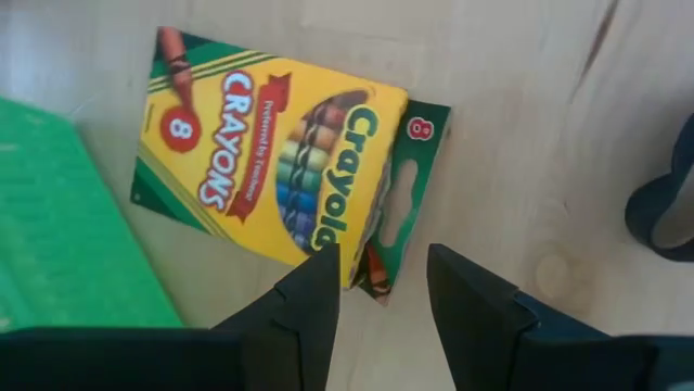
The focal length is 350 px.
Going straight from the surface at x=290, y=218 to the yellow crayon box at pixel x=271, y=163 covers 2cm.
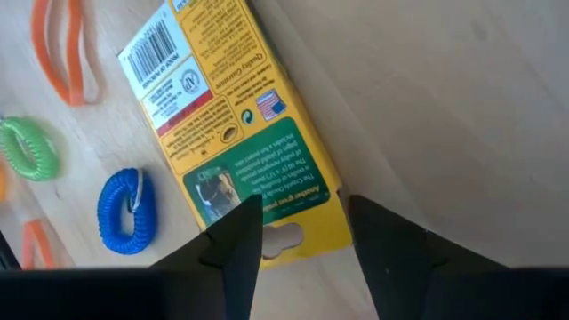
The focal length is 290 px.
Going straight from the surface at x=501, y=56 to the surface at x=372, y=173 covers 5cm.
